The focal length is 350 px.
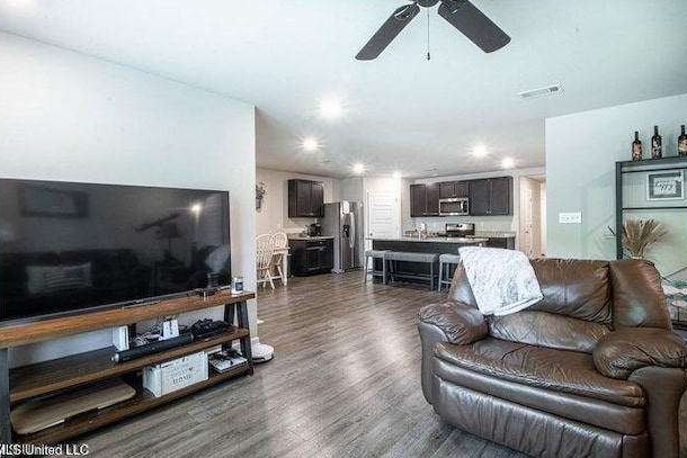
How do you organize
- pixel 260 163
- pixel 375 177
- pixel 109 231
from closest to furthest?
pixel 109 231 < pixel 260 163 < pixel 375 177

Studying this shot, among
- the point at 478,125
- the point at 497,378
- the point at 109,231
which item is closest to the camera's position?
the point at 497,378

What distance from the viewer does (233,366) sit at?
2.71m

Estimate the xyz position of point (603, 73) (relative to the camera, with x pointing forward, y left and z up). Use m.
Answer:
(2.73, -2.07, 1.24)

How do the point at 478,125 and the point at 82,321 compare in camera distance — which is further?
the point at 478,125

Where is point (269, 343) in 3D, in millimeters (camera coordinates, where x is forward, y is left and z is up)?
(3511, 746, -1165)

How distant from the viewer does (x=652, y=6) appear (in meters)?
1.87

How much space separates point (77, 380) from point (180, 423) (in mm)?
636

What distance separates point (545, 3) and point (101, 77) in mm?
2867

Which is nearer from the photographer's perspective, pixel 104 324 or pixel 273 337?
pixel 104 324

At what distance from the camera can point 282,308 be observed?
490 cm

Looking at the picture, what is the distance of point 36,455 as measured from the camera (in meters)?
1.89

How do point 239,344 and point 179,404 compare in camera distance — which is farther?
point 239,344

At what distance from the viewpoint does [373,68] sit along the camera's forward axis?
8.69 feet

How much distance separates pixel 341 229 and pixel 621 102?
18.9 feet

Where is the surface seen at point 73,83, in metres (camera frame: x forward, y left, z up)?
(2.37, 1.82, 0.98)

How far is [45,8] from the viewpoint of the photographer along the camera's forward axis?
1906 mm

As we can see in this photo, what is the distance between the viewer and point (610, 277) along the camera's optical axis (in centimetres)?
216

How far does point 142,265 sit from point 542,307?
2746mm

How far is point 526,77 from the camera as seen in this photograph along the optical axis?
2.80m

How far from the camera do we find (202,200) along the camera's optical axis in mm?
2765

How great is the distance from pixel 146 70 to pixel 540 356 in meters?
3.28

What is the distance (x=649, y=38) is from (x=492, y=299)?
196 centimetres
